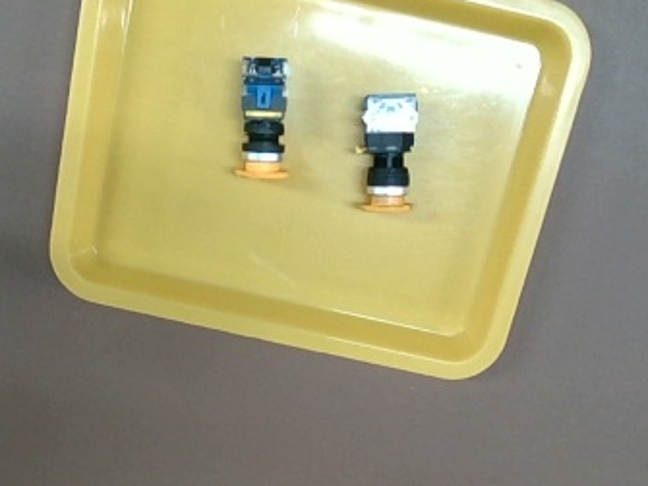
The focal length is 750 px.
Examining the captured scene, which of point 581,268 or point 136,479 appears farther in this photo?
point 136,479

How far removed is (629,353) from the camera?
55.8 cm

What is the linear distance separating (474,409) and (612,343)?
11.1 centimetres

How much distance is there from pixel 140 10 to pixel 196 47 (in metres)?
0.04

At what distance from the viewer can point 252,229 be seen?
548mm

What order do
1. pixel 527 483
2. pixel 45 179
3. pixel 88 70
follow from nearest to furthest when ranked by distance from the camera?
pixel 88 70 → pixel 45 179 → pixel 527 483

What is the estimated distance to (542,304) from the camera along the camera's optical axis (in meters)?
0.55

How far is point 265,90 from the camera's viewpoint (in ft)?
1.61

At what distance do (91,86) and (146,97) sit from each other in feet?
0.13

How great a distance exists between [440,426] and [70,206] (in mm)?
319

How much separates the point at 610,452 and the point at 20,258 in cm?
47.3

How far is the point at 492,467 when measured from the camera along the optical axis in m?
0.58

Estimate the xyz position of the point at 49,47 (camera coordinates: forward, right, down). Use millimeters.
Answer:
(526, -192, -136)

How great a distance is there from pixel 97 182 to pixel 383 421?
0.28m

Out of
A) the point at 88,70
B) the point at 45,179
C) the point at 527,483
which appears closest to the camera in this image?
the point at 88,70

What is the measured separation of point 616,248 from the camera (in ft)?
1.78

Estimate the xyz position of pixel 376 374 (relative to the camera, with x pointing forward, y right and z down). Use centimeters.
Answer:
(56.4, 3.9, 10.0)

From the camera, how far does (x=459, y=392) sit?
0.57m

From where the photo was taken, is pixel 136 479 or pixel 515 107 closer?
pixel 515 107

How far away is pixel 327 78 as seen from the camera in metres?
0.53

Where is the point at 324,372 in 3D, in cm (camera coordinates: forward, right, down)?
(56.5, 0.0, 9.9)

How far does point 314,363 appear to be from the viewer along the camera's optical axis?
0.56m

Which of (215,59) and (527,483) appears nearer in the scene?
(215,59)
